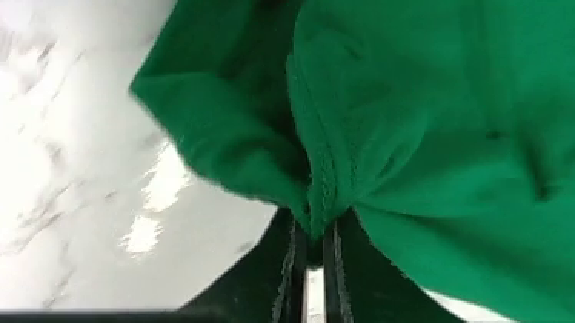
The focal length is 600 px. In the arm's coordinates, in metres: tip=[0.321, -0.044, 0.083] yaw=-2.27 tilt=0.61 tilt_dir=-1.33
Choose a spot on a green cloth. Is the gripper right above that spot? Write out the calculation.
Green cloth: at (560, 37)
Spot straight below the gripper: (269, 150)
Gap right in the picture ≈ 0.133 m
Gap up in the picture ≈ 0.015 m
Picture right, in the arm's axes = (cos(yaw), sin(yaw)) = (cos(-2.27), sin(-2.27)) = (-0.644, -0.765)
Picture up, in the arm's axes = (-sin(yaw), cos(yaw)) = (0.765, -0.644)
Move = gap right * picture right + gap up * picture up = 0.133 * (-0.644, -0.765) + 0.015 * (0.765, -0.644) = (-0.074, -0.111) m
Target = tip + move = (0.321, -0.044) + (-0.074, -0.111) = (0.247, -0.155) m
Length of the move = sqrt((-0.074)^2 + (-0.111)^2) = 0.133 m
Lined up (within 0.02 m)? 0.133 >= 0.02, so no
